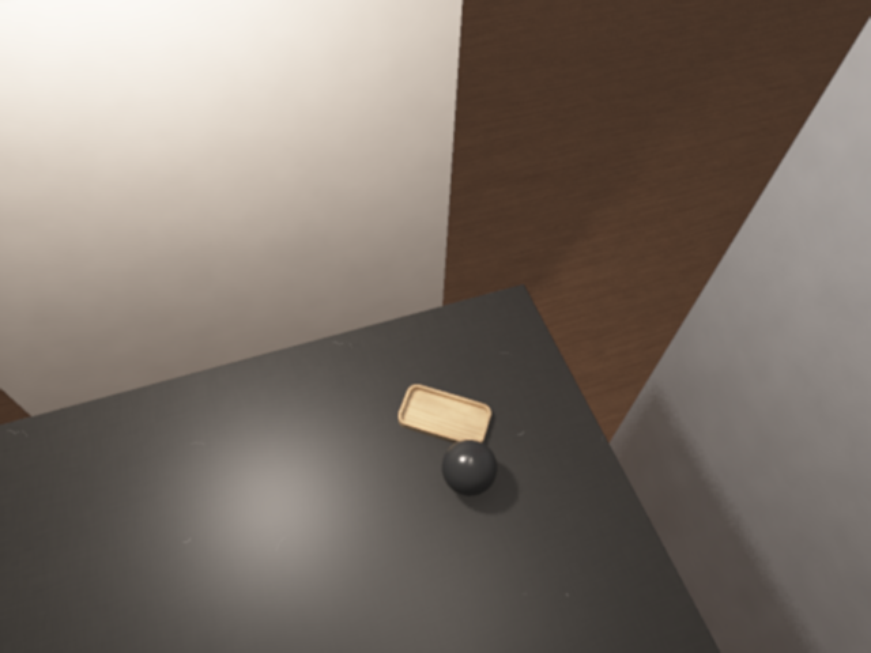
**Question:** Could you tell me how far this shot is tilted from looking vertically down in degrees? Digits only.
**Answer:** 34

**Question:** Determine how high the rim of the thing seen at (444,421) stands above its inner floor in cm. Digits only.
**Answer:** 0.8

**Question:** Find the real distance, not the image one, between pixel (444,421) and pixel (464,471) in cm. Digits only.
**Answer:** 9.4

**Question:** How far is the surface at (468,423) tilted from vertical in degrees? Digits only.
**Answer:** 90

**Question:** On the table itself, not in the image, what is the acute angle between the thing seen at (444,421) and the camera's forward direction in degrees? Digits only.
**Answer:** 75

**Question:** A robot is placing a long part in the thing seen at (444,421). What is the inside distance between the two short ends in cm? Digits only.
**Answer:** 9.1

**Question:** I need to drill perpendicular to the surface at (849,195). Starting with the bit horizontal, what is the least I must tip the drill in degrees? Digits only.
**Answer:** 0

